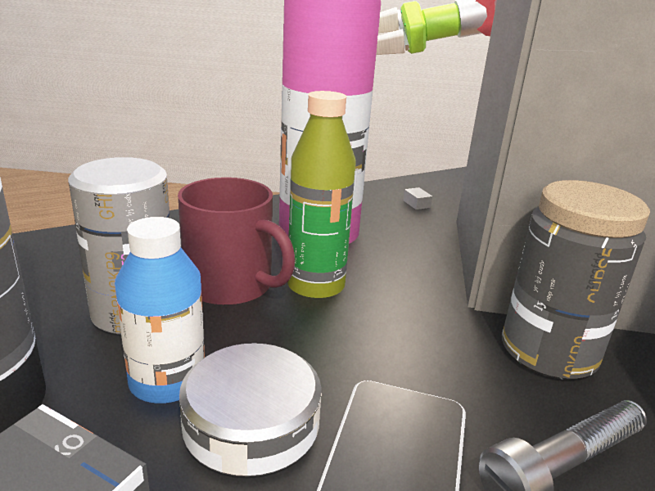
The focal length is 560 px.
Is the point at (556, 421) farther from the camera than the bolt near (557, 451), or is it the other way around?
The point at (556, 421)

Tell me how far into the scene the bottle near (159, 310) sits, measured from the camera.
Approximately 13.2 in

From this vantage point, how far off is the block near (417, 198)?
Approximately 26.5 in

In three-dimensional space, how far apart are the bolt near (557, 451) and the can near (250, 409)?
Approximately 6.8 in

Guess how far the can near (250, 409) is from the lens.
Approximately 12.5 in

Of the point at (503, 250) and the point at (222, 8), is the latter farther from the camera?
Yes

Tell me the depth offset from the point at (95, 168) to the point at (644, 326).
Approximately 2.8 in

